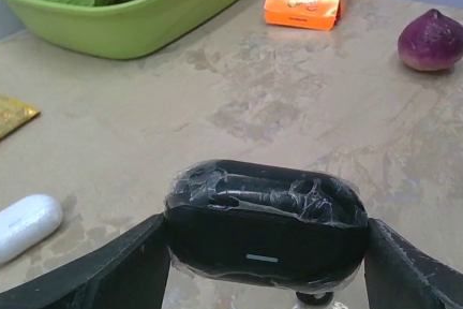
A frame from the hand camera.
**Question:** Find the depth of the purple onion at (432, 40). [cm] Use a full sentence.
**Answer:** The purple onion at (432, 40) is at a depth of 44.8 centimeters.

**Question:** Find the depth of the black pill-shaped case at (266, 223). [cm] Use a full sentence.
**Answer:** The black pill-shaped case at (266, 223) is at a depth of 12.6 centimeters.

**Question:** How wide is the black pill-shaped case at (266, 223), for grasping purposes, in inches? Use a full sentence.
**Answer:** The black pill-shaped case at (266, 223) is approximately 1.5 inches in width.

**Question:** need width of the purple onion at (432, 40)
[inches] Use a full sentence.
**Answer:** In reality, the purple onion at (432, 40) is 2.7 inches wide.

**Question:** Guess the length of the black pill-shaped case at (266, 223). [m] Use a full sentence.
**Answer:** The estimate for the length of the black pill-shaped case at (266, 223) is 0.066 meters.

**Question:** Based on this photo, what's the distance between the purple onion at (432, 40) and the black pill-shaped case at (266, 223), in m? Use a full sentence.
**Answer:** Measured in 3D, the distance from the purple onion at (432, 40) to the black pill-shaped case at (266, 223) is 0.391 meters.

